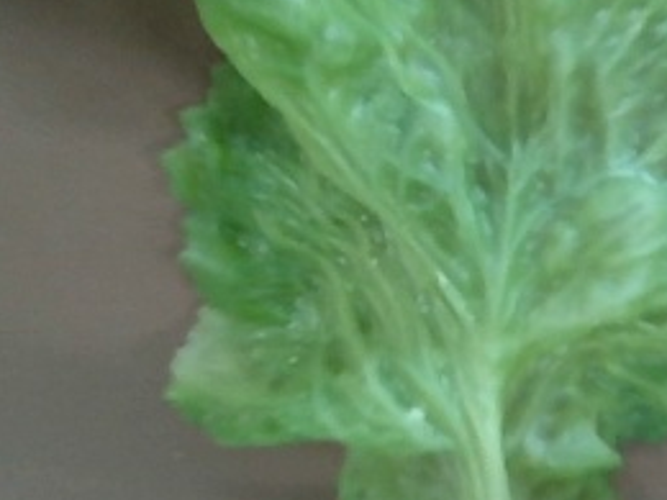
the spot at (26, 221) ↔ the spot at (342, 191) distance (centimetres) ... 5.8
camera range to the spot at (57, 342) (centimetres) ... 19.1
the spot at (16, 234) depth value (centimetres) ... 18.4
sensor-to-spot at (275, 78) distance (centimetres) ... 13.6
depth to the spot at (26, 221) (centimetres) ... 18.3
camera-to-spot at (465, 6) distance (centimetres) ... 14.2
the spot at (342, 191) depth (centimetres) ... 15.9
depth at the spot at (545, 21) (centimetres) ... 13.7
